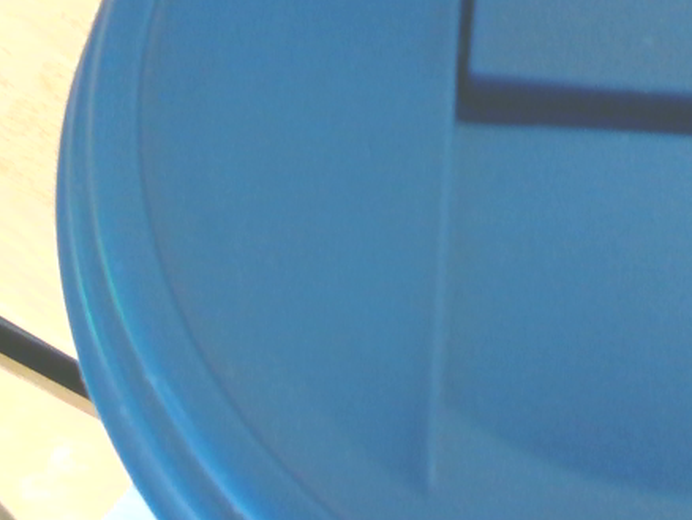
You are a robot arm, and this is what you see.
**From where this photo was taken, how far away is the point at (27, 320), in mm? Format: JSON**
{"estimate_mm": 366}

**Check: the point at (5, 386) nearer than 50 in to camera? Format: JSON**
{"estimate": true}

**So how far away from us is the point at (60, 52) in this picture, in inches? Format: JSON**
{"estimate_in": 12.6}

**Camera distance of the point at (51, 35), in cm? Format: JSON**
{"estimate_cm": 31.7}

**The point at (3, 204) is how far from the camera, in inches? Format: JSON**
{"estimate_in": 13.6}

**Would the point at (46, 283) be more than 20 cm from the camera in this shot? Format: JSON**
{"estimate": true}

